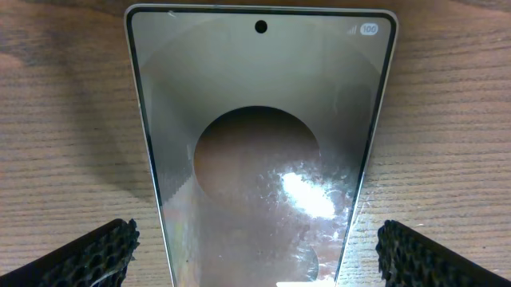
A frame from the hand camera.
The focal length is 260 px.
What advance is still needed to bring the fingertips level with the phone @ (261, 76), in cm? approximately 1.2 centimeters
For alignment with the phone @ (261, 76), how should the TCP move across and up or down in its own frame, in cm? 0.2 centimeters right / 5.5 centimeters up
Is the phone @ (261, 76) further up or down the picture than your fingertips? up
